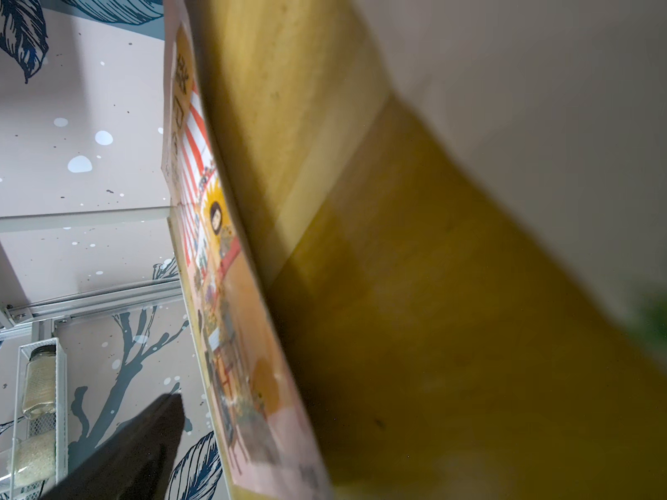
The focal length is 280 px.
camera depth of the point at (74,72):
0.338m
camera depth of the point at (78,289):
0.589m
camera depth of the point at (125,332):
0.630m
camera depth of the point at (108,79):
0.360m
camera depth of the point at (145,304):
0.678m
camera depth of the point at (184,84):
0.097m
